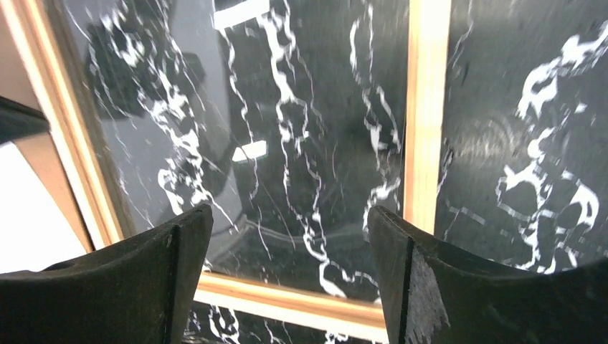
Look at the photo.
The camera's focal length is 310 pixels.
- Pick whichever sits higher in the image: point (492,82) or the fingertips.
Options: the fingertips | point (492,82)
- point (492,82)
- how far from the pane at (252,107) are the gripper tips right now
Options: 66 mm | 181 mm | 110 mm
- 110 mm
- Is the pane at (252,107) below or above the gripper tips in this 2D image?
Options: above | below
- above
